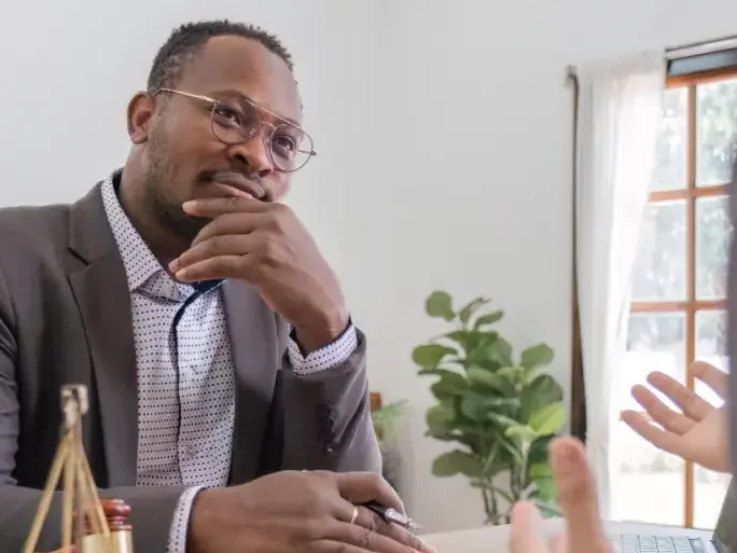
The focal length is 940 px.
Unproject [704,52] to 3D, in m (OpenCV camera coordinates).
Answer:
(1.23, -0.83, 3.54)

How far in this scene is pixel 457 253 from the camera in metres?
4.15

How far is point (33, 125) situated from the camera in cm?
314

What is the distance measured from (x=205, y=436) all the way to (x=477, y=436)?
242cm

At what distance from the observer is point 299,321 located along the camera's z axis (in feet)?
3.89

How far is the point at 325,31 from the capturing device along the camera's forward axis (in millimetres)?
4396

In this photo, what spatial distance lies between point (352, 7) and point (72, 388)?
170 inches

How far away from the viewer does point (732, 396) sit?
0.85ft

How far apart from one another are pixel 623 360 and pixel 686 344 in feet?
0.79

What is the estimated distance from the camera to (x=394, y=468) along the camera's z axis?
4149mm

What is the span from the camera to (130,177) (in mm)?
1373

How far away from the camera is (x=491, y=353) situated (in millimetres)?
3560

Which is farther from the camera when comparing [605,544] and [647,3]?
[647,3]

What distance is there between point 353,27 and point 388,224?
97 centimetres

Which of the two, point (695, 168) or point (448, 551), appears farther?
point (695, 168)

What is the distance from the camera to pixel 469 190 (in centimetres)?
413

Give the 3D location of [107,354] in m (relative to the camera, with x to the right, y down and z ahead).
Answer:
(-0.32, 0.09, 1.13)

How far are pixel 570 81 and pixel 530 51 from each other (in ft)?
0.82

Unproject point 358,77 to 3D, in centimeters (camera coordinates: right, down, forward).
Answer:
(-5, -95, 450)

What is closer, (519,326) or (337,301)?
(337,301)

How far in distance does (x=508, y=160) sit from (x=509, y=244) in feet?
1.18

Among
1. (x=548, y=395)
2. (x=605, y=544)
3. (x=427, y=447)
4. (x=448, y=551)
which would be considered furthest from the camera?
(x=427, y=447)

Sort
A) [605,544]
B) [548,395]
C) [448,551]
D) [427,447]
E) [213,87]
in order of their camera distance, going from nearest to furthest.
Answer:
[605,544] → [448,551] → [213,87] → [548,395] → [427,447]
